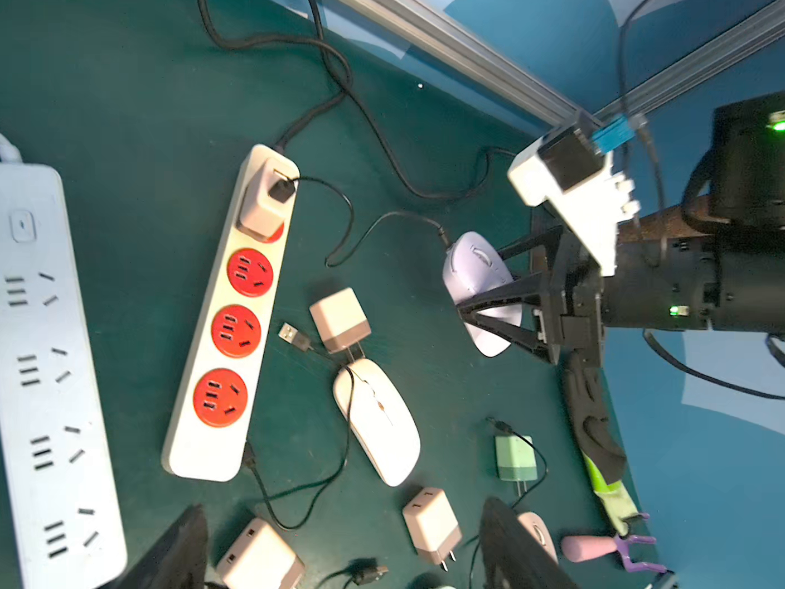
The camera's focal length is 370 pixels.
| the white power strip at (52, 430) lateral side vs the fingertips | Left |
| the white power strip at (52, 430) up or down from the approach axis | Down |
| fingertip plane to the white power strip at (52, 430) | 8.5 cm |
